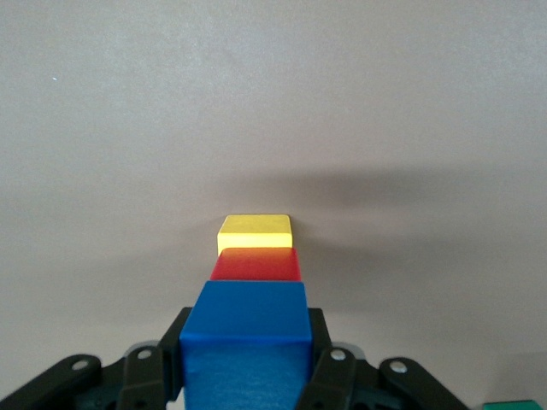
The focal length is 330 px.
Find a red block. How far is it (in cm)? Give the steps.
Position in the image: (238, 264)
Edges: (216, 264), (298, 264)
Size in the image = 298 - 216 = 82 px
Physical size ≈ 4.8 cm
Depth = focal length · physical size / size in the image = 330 · 4.8 / 82 = 19.3 cm
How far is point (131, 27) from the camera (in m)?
0.231
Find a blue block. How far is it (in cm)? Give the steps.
Position in the image: (245, 335)
Edges: (180, 345), (311, 345)
Size in the image = 311 - 180 = 131 px
Physical size ≈ 4.8 cm
Depth = focal length · physical size / size in the image = 330 · 4.8 / 131 = 12.1 cm
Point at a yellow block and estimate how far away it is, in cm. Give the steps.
Position in the image: (242, 231)
Edges: (217, 236), (290, 228)
Size in the image = √((290 - 217)² + (236 - 228)²) = 73 px
Physical size ≈ 5.0 cm
Depth = focal length · physical size / size in the image = 330 · 5.0 / 73 = 22.6 cm
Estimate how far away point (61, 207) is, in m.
0.263
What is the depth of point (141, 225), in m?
0.267
